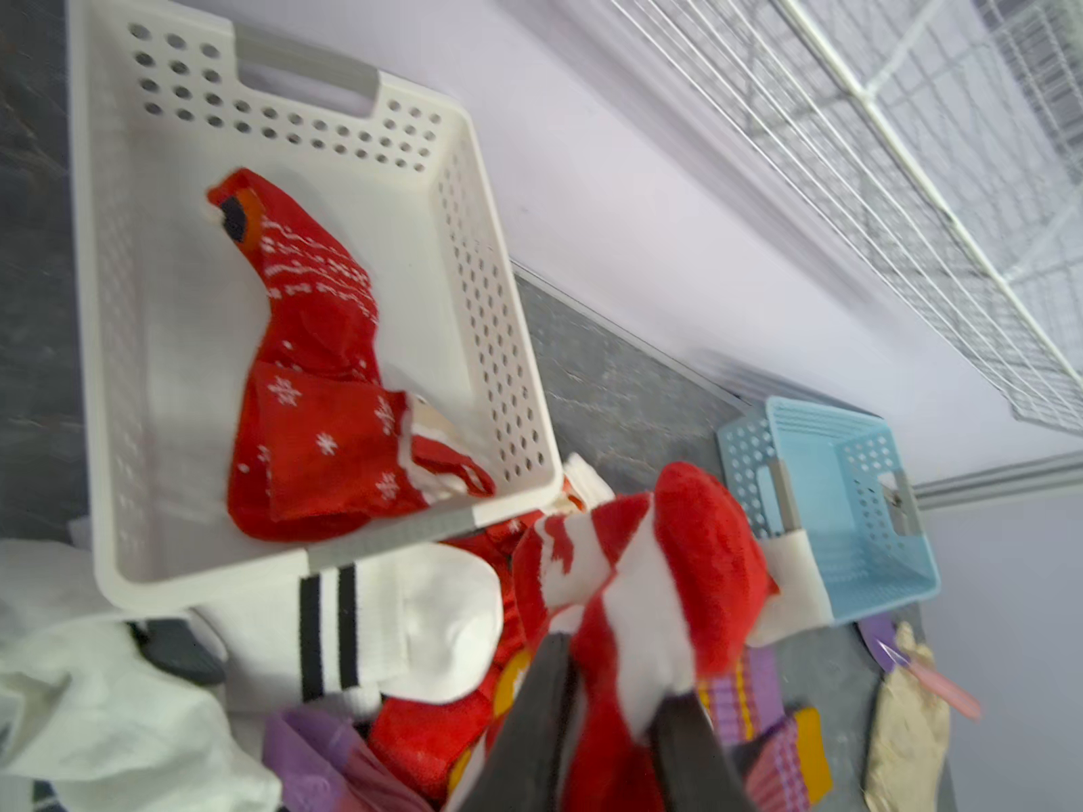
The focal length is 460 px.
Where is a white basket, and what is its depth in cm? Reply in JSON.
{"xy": [384, 176], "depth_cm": 37.2}
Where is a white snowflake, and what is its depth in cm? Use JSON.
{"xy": [281, 387], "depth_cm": 25.5}
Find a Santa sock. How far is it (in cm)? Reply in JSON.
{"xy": [348, 452], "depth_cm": 27.3}
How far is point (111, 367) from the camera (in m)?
0.197
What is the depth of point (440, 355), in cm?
36.0
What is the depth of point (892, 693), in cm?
55.8
